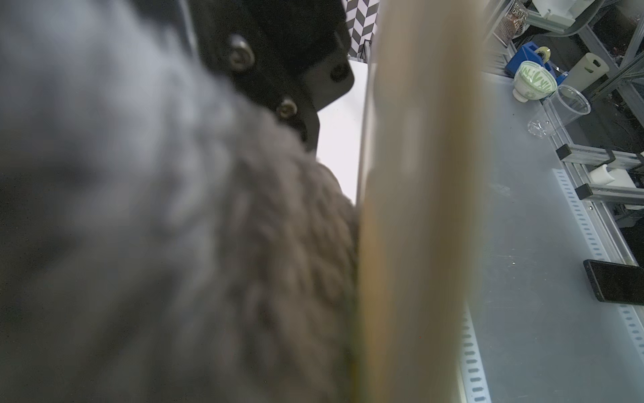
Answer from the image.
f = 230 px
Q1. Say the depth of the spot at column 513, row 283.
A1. That's 39.4 cm.

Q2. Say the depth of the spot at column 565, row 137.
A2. That's 57.5 cm.

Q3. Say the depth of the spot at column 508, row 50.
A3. That's 68.6 cm.

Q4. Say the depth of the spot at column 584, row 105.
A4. That's 50.0 cm.

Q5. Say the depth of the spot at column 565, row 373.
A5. That's 35.3 cm.

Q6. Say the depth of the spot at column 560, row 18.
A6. That's 67.9 cm.

